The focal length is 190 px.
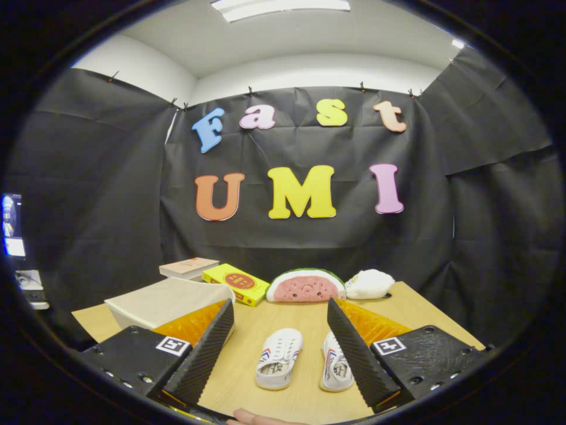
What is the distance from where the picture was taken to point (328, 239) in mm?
954

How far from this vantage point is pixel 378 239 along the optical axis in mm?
897

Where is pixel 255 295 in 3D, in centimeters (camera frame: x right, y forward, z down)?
(-9.9, 61.4, 33.8)

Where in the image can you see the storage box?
(163,300)

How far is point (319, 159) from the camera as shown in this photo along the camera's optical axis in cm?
101.2

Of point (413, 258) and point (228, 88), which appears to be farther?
point (228, 88)

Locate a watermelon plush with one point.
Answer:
[305,286]

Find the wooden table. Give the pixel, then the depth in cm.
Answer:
[423, 307], 39.8 cm

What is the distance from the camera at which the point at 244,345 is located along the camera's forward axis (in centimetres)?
34.1

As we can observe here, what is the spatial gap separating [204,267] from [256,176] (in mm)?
632

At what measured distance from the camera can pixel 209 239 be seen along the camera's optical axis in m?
1.07

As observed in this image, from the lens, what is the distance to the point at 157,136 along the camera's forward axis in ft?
3.78

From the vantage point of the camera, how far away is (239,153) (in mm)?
1114

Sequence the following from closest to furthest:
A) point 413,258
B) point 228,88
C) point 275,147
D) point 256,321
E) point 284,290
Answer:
1. point 256,321
2. point 284,290
3. point 413,258
4. point 275,147
5. point 228,88

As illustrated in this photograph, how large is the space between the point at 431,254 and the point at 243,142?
138.5cm

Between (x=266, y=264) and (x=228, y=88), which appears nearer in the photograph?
(x=266, y=264)

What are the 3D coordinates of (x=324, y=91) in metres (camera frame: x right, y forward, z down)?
(0.283, 1.043, -0.972)

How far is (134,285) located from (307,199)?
121.2cm

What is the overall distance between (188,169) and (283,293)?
1.09m

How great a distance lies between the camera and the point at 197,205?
111.3 cm
